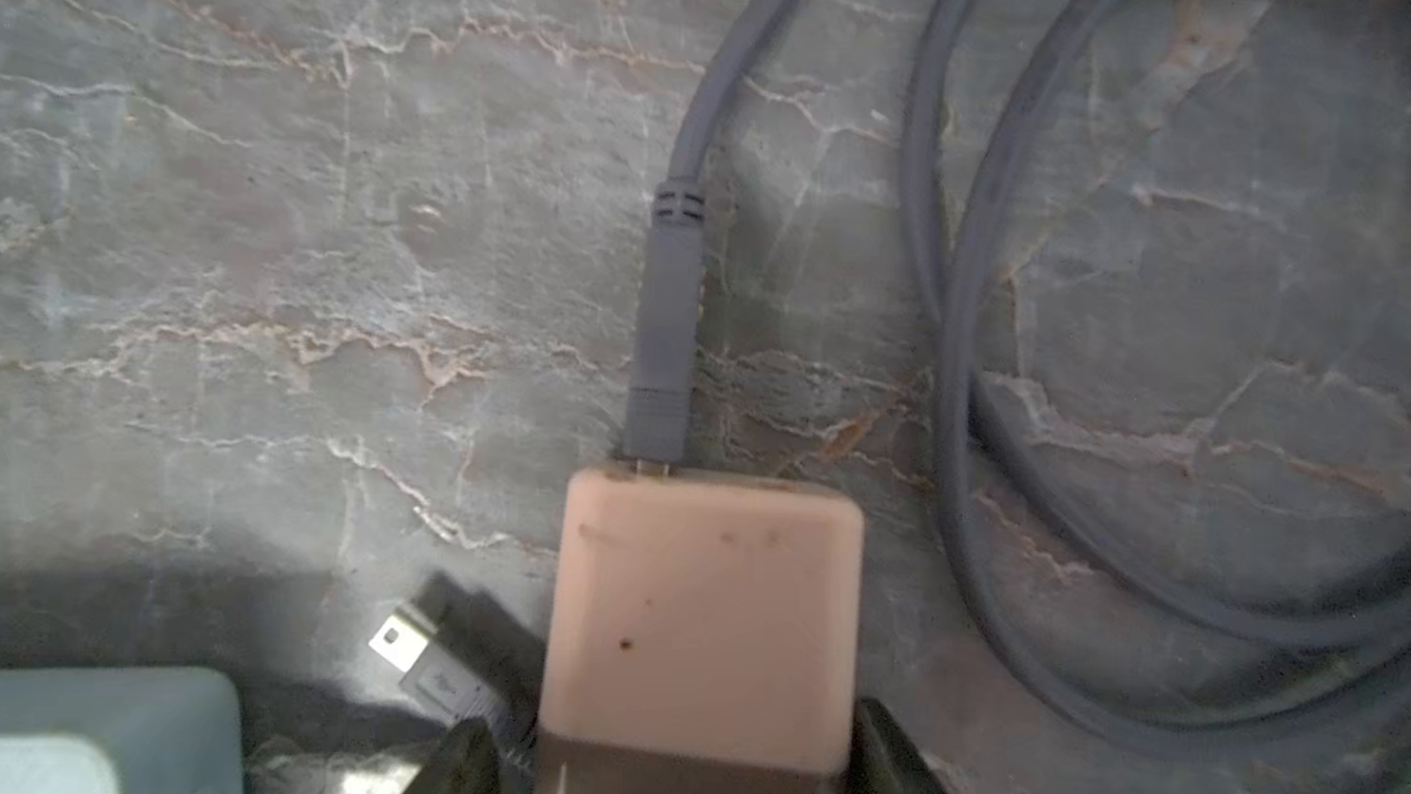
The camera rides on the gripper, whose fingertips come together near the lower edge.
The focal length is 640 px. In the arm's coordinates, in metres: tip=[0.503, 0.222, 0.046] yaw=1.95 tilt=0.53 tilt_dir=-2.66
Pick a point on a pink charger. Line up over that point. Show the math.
Pink charger: pixel (703, 645)
Going straight down, the gripper lands at: (663, 771)
Offset right in the image ≈ 0.005 m
Offset up in the image ≈ 0.018 m
Image right, in the arm's axes = (cos(yaw), sin(yaw)) = (cos(1.95), sin(1.95)) = (-0.370, 0.929)
Image up, in the arm's axes = (-sin(yaw), cos(yaw)) = (-0.929, -0.370)
Move = offset right × image right + offset up × image up = 0.005 × (-0.370, 0.929) + 0.018 × (-0.929, -0.370) = (-0.019, -0.002) m
Goal = tip + move = (0.503, 0.222) + (-0.019, -0.002) = (0.484, 0.220) m
Distance to move = √((-0.019)² + (-0.002)²) = 0.019 m
Lined up already (within 0.02 m)? 0.019 < 0.02, so yes
